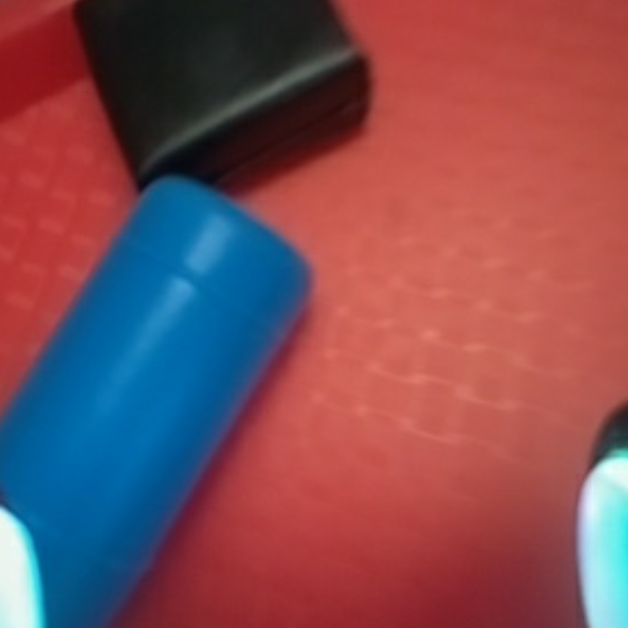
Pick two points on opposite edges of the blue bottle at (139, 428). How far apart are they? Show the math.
Actual size ≈ 3.1 cm
Endpoints: (37, 365), (203, 468)
Size in pixels = sqrt((203 - 37)^2 + (468 - 365)^2) = 195 px
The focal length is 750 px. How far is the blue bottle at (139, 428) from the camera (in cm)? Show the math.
Distance = focal length * actual size / size in pixels = 750 * 3.1 / 195 = 11.9 cm
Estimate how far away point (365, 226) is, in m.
0.147
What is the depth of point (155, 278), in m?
0.118
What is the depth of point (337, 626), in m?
0.128
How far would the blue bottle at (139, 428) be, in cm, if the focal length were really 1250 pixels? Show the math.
Distance = focal length * actual size / size in pixels = 1250 * 3.1 / 195 = 19.9 cm
